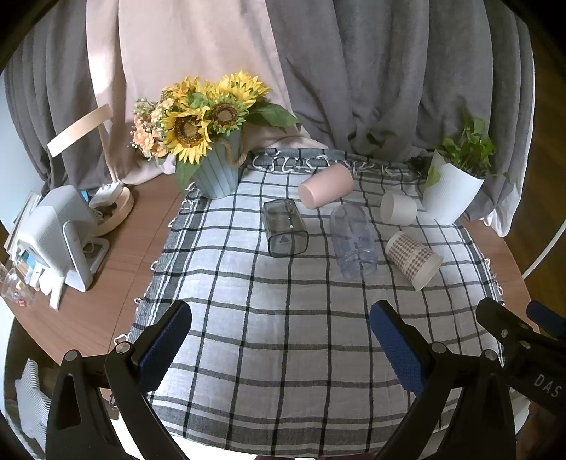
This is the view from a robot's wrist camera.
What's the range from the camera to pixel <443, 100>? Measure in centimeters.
33.7 centimeters
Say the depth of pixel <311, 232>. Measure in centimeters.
40.8 centimeters
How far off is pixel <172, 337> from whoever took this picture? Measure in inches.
3.2 inches
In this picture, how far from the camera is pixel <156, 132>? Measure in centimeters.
27.7 centimeters
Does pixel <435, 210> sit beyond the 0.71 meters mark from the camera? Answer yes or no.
no
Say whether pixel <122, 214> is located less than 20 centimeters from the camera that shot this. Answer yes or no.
no
